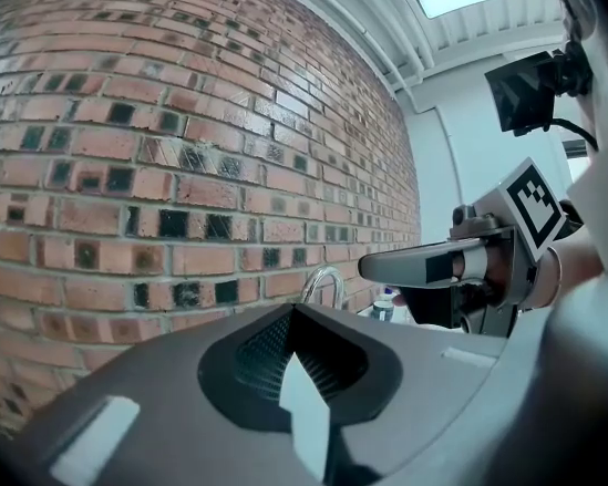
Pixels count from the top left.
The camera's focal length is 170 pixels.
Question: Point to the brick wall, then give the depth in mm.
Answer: [154, 165], 195 mm

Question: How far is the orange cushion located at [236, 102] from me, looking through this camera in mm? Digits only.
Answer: No orange cushion in this image.

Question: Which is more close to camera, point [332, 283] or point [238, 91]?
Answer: point [238, 91]

